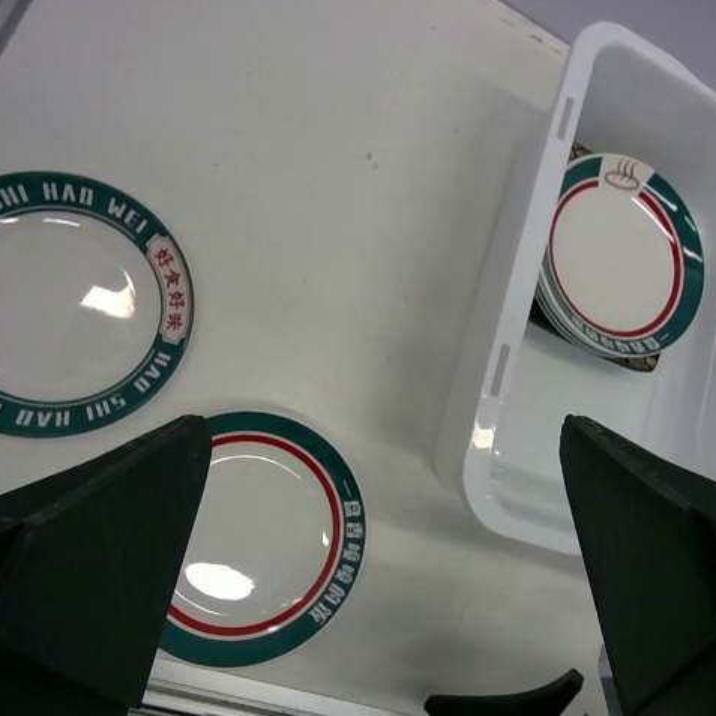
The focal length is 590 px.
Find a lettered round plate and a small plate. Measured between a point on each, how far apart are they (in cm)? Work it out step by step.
Lettered round plate: at (57, 284), depth ~ 44.2 cm
Small plate: at (276, 544), depth ~ 47.6 cm
Offset in the image plane ~ 26.1 cm
Depth offset = 47.6 - 44.2 = 3.4 cm
Total distance = sqrt(offset in the image plane**2 + depth offset**2) = sqrt(26.1**2 + 3.4**2) = 26.3 cm
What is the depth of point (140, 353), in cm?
45.5
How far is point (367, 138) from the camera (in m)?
0.54
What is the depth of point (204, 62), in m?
0.50
